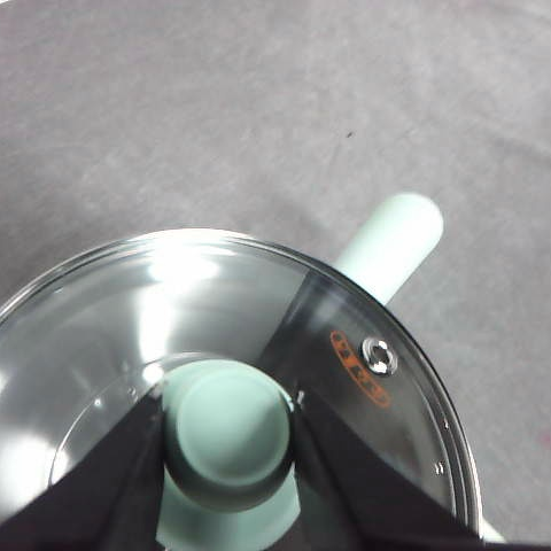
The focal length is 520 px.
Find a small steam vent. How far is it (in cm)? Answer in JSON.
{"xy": [380, 356], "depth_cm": 17.4}
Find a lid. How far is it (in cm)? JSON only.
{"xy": [82, 379], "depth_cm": 17.4}
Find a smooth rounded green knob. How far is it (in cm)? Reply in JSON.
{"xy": [229, 427], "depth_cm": 10.5}
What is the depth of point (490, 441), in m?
0.315
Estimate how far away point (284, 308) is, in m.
0.183
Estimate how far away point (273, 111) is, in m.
0.426
